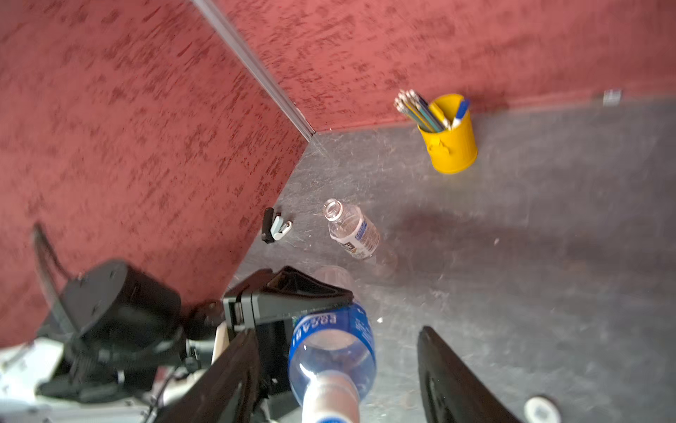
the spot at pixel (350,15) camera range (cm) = 52
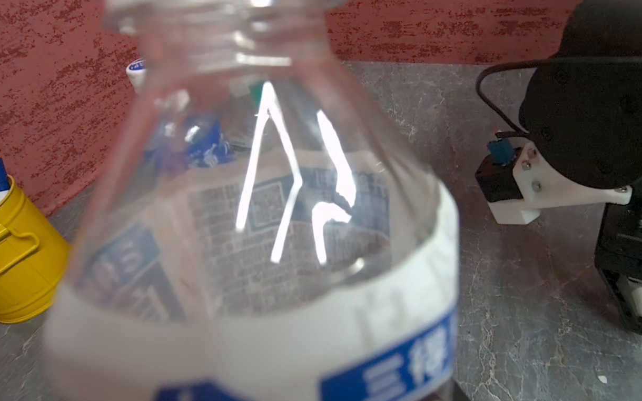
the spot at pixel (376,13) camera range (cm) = 68
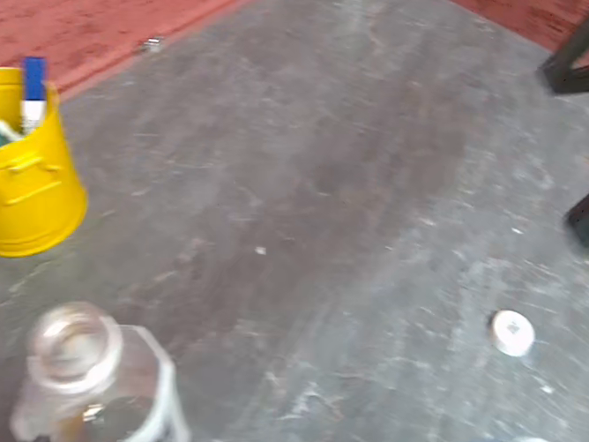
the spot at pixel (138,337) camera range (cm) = 29
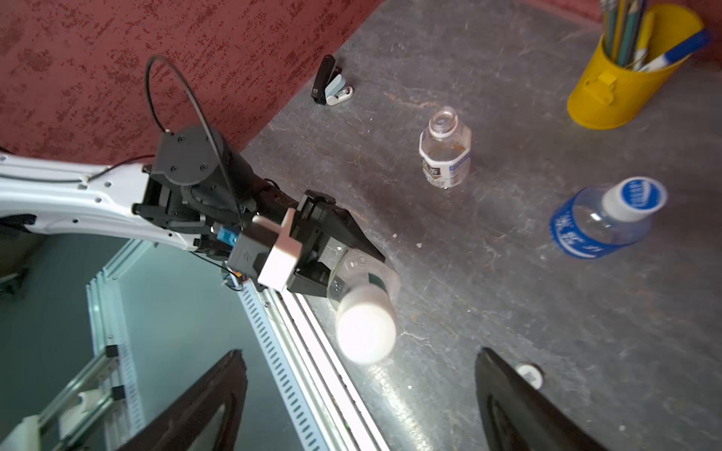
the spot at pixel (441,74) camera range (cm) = 54
